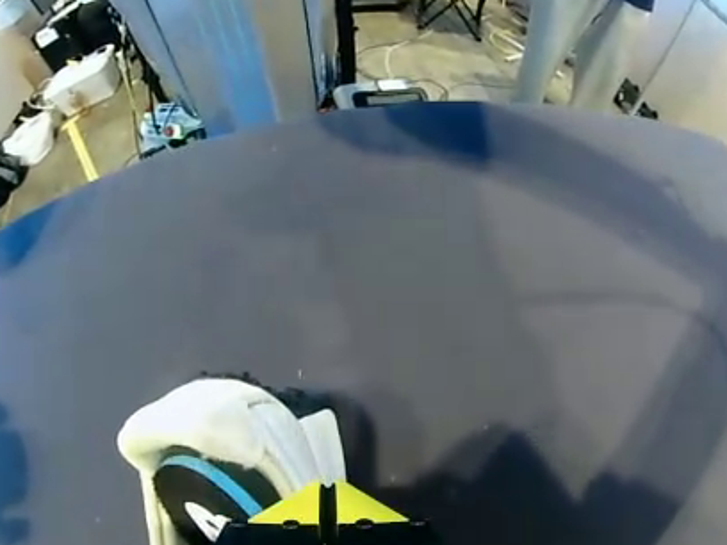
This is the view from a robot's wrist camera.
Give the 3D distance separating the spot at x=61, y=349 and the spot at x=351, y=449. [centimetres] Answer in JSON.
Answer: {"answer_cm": 24.0}
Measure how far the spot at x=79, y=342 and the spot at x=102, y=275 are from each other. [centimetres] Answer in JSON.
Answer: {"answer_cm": 5.8}
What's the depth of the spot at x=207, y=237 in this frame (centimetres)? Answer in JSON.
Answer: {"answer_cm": 26.5}
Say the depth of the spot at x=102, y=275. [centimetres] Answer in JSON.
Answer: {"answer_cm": 25.2}
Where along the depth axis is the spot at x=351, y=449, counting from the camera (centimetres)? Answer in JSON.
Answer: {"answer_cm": 20.2}
